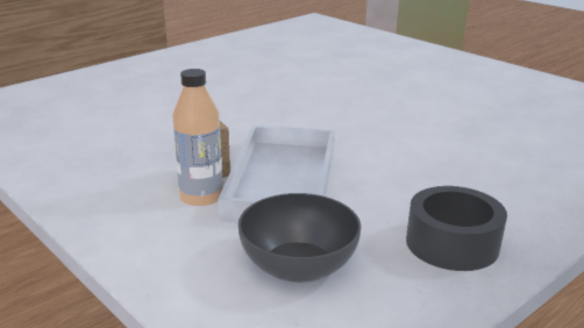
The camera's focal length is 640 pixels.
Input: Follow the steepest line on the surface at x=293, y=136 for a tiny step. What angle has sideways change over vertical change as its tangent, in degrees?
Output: 0
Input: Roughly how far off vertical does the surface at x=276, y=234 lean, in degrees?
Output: 44
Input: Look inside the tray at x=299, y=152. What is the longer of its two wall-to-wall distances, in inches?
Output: 8.3
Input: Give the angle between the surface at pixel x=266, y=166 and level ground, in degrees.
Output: 0
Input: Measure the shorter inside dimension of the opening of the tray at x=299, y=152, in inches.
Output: 4.3
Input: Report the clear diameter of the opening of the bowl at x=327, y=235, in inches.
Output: 4.9
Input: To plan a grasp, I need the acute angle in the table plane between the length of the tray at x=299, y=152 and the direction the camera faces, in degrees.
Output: 7
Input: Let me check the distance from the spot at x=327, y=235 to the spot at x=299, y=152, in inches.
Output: 9.1
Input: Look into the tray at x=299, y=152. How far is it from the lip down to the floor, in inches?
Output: 1.0
